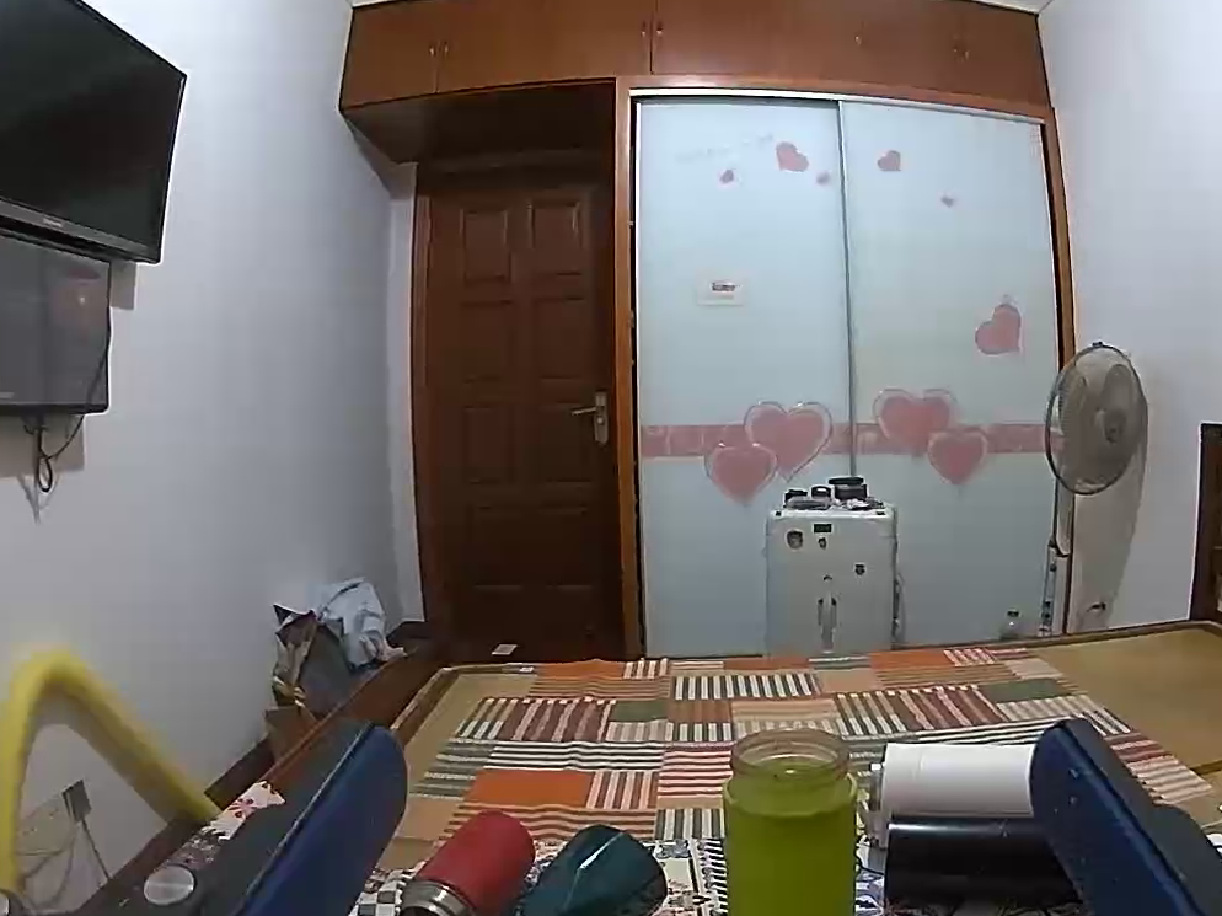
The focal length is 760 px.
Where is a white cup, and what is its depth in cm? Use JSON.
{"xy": [955, 780], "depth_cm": 50.7}
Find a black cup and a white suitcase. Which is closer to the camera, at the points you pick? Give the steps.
Black cup: at (975, 862), depth ~ 44.0 cm
White suitcase: at (830, 577), depth ~ 208.6 cm
Compare the depths: 44.0 < 208.6
Closer to the camera: black cup
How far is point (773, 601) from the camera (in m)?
2.145
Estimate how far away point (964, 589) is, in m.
2.515
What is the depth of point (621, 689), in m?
1.475
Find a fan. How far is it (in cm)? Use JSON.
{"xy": [1095, 423], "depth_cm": 193.8}
